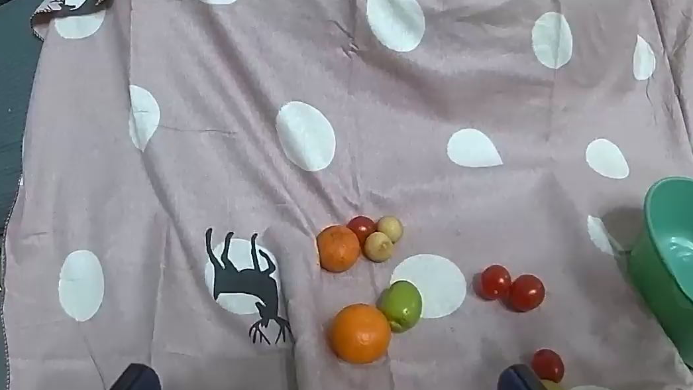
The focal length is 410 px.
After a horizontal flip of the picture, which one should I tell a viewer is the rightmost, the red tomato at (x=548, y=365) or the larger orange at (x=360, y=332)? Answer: the larger orange
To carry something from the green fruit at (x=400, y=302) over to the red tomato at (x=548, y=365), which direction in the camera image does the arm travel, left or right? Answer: right
